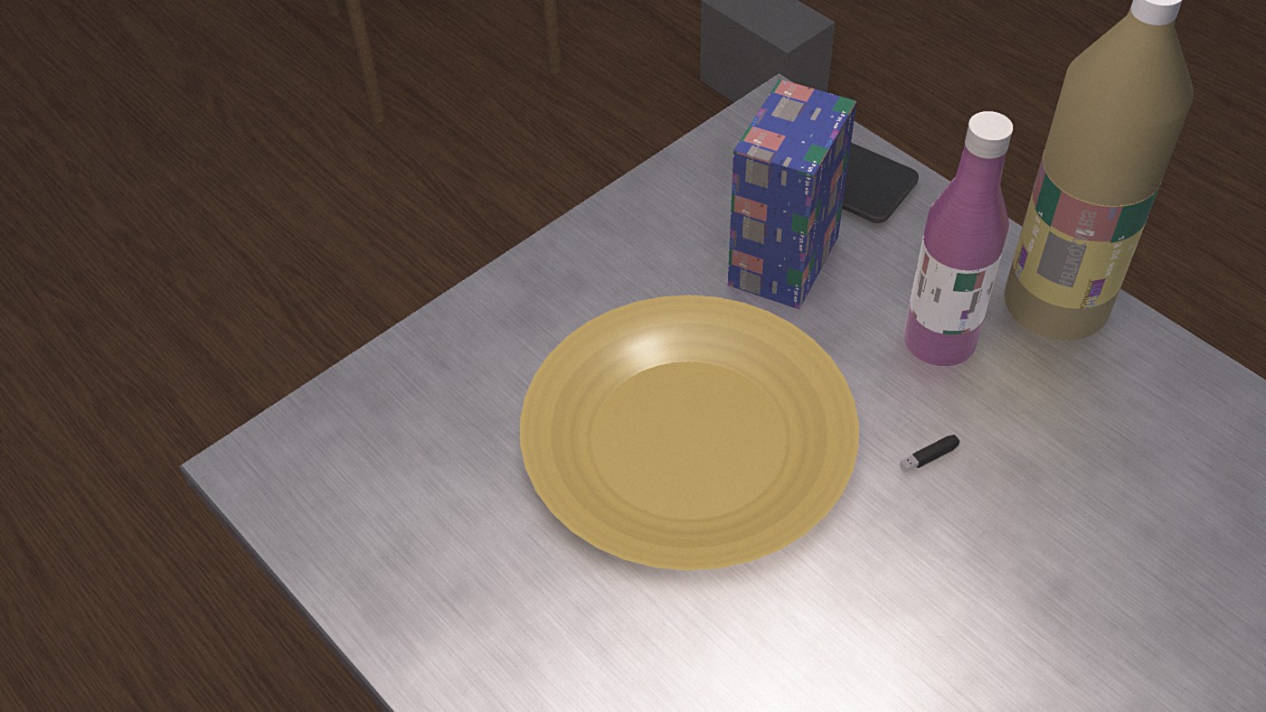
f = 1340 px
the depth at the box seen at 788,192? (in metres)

The depth is 1.035m.

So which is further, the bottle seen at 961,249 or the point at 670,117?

That would be the point at 670,117.

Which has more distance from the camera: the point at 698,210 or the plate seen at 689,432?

My answer is the point at 698,210.

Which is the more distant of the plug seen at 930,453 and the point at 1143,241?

The point at 1143,241 lies farther out.

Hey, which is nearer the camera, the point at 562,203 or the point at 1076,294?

That would be the point at 1076,294.

